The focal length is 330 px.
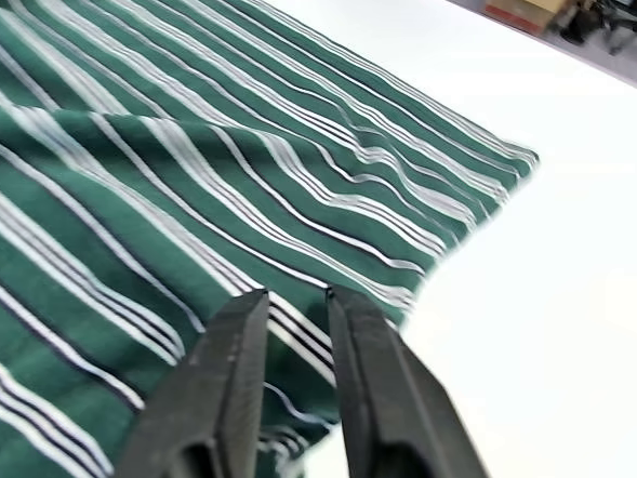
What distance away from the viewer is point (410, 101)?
0.702 ft

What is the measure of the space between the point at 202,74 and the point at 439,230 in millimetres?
163

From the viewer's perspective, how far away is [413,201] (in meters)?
0.157

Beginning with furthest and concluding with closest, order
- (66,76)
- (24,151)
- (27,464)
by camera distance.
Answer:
(66,76) > (24,151) > (27,464)

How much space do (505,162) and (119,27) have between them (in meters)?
0.243

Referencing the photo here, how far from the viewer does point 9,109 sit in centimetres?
12.6

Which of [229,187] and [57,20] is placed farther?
[57,20]

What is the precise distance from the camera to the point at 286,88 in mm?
197

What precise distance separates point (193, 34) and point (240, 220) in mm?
159

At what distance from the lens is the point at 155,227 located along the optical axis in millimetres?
122

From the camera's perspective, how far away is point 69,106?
15.7cm

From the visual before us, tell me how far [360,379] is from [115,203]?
11.2 cm

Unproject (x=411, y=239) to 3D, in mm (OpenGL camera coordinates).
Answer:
(40, 0, -141)

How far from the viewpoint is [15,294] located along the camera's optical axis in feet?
0.342

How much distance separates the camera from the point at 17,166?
123 millimetres

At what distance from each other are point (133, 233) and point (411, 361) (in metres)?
0.106

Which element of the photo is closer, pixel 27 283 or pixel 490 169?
pixel 27 283

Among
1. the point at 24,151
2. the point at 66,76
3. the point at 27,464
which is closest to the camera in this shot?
the point at 27,464

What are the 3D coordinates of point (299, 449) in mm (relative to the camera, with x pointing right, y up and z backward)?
(-5, -59, -89)

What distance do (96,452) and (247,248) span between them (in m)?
0.075

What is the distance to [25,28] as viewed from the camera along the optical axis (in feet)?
0.581

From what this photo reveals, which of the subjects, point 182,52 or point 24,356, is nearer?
point 24,356

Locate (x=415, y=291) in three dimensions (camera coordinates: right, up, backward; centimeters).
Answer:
(3.9, -2.1, -13.1)
